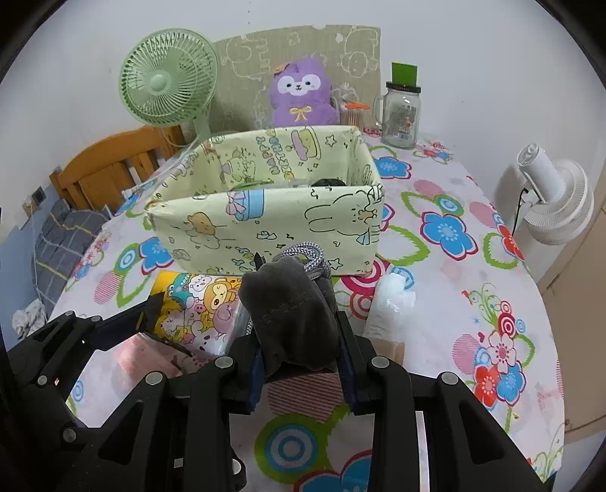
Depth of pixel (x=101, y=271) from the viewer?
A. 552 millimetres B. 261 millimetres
B.
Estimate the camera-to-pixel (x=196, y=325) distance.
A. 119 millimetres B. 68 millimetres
A.
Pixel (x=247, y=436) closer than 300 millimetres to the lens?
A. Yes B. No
A.
